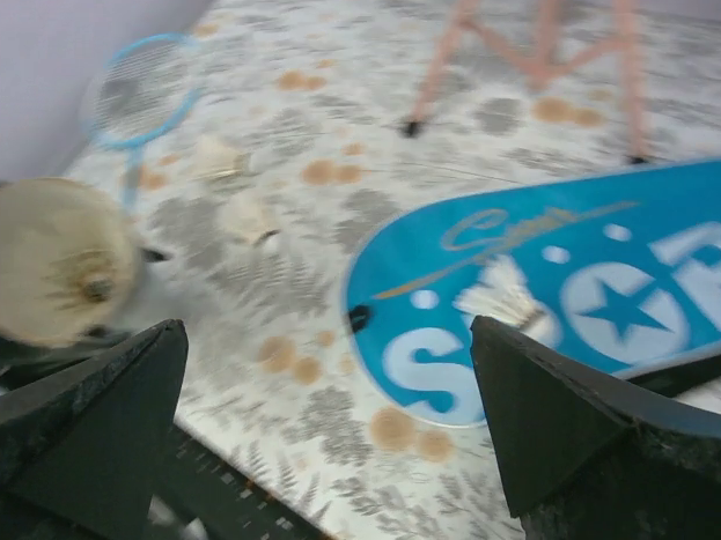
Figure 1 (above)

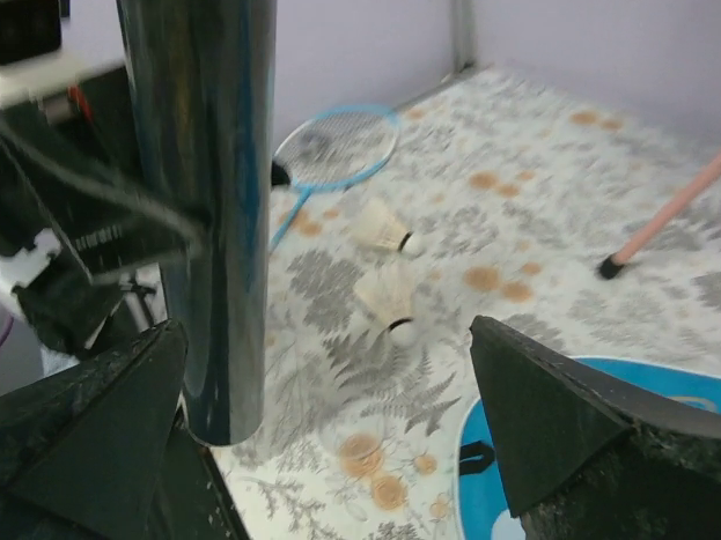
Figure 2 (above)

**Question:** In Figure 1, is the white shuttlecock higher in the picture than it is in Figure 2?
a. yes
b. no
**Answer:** a.

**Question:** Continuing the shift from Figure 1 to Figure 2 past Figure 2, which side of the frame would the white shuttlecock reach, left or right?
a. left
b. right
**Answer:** b.

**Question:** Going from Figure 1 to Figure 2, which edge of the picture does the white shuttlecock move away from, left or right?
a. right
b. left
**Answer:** b.

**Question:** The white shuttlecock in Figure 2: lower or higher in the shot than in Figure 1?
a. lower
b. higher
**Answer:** a.

